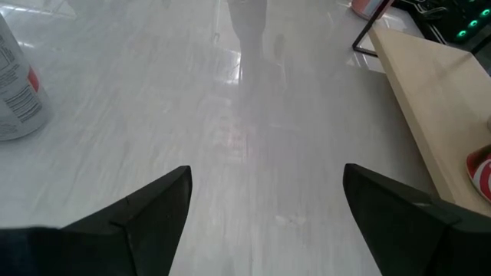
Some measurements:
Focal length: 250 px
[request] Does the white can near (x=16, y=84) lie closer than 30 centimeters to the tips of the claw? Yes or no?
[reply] Yes.
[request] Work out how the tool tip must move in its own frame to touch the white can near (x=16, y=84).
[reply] Left by 16.1 centimeters, up by 3.2 centimeters, forward by 6.9 centimeters.
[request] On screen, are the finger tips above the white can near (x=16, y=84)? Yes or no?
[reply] No.
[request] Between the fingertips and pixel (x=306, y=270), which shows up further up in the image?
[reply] The fingertips.
